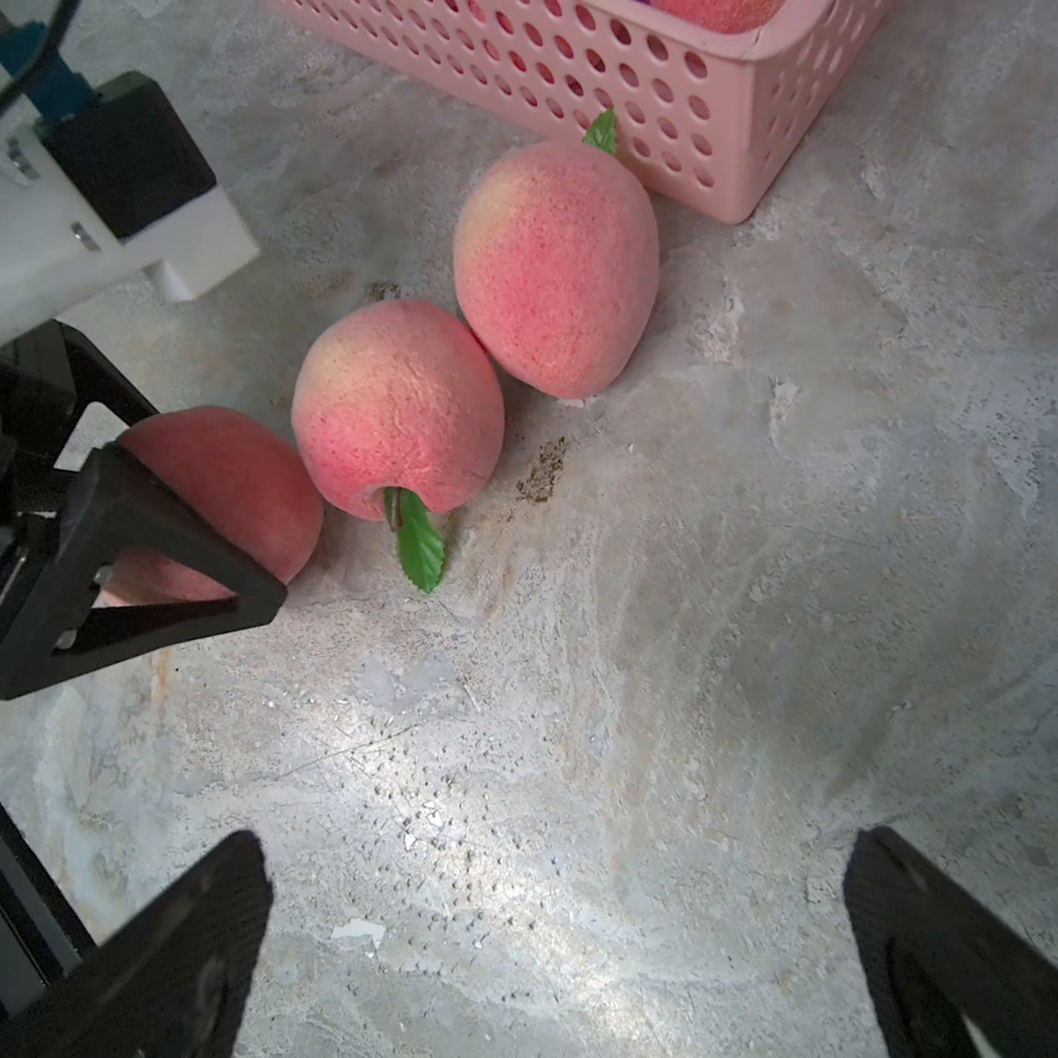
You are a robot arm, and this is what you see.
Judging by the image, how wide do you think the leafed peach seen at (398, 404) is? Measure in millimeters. approx. 72 mm
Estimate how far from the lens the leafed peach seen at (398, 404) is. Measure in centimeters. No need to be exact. approx. 19 cm
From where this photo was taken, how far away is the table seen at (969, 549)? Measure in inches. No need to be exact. approx. 8 in
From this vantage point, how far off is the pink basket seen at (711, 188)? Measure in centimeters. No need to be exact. approx. 22 cm
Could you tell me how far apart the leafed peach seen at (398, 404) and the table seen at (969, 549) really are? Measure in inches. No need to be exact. approx. 7 in
